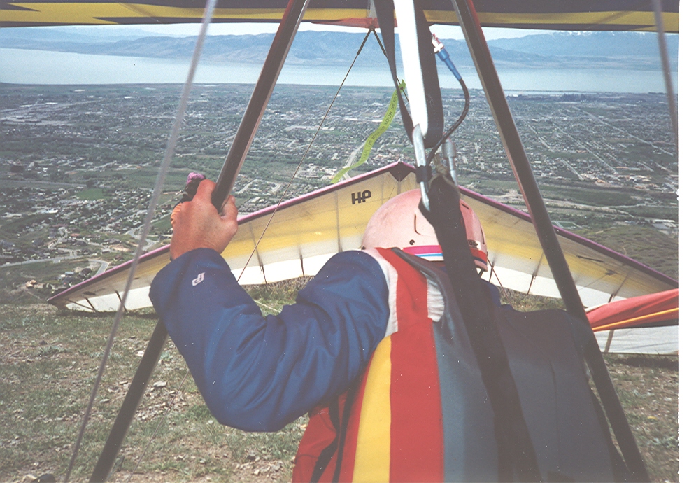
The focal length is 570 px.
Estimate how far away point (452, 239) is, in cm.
96.9
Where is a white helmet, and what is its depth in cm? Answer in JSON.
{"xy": [419, 230], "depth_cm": 118.2}
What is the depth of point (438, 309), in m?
1.005
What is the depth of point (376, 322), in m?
0.982
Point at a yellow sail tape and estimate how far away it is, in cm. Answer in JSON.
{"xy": [373, 136], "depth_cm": 195.5}
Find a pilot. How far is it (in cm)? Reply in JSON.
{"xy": [323, 342], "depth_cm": 94.1}
